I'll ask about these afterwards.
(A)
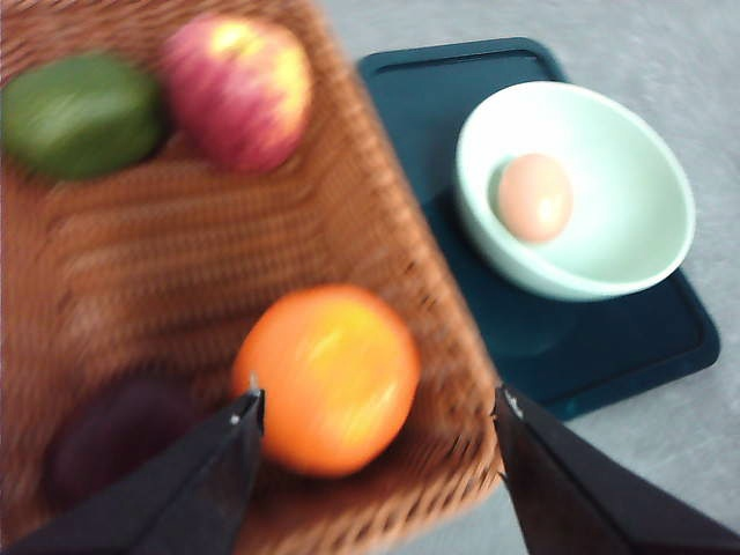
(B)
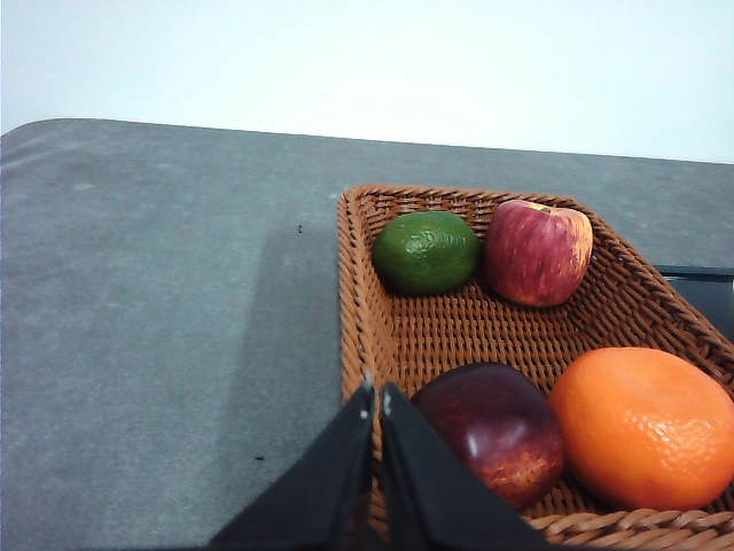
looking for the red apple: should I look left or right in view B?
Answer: right
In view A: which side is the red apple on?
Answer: left
